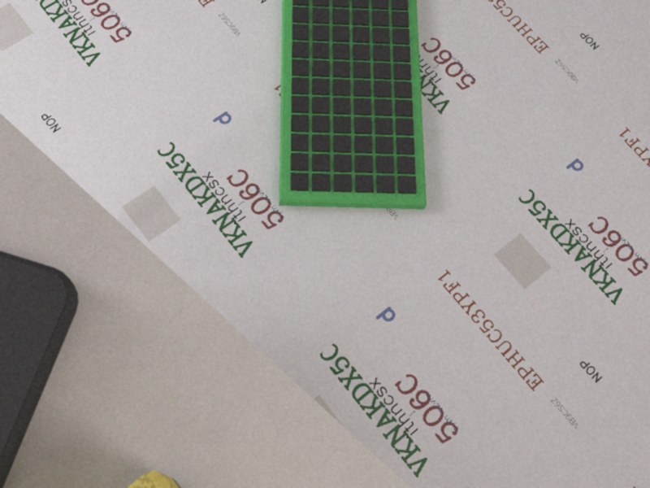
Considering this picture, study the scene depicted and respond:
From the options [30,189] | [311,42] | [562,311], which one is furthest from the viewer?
[311,42]

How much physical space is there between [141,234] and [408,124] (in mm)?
256

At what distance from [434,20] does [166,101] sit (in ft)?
0.891

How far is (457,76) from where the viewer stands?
29.99 inches

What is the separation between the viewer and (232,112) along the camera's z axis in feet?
2.397

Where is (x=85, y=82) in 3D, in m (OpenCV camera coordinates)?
(-0.219, -0.148, 0.728)

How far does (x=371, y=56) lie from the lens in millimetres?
745

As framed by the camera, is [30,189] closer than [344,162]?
Yes

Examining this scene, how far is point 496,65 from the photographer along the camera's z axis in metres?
0.769

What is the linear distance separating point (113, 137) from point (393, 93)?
0.257 meters

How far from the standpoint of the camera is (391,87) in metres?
0.733

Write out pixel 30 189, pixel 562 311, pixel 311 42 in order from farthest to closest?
pixel 311 42, pixel 562 311, pixel 30 189

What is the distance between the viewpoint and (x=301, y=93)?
2.375 feet

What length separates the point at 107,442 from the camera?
22.5cm

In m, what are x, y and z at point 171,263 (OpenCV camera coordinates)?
(-0.131, 0.016, 0.680)

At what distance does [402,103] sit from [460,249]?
14.3 cm

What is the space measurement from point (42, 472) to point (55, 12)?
624 millimetres

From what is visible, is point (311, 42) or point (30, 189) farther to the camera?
point (311, 42)

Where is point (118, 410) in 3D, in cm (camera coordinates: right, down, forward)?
(-5.9, 4.7, 22.8)

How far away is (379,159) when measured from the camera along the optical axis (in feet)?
2.323

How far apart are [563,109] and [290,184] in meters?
0.277

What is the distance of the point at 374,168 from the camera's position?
2.324 ft
